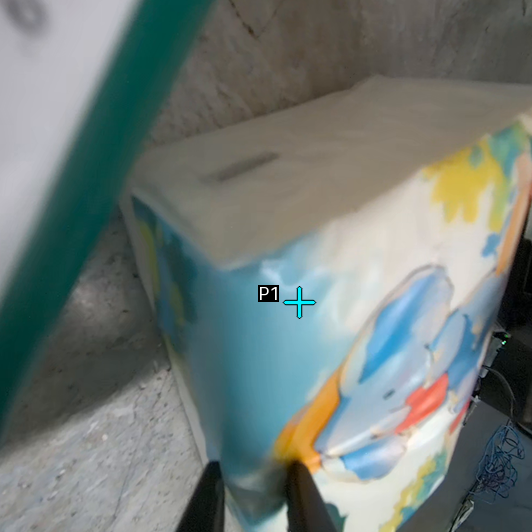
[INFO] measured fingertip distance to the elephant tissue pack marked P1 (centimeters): 5.7
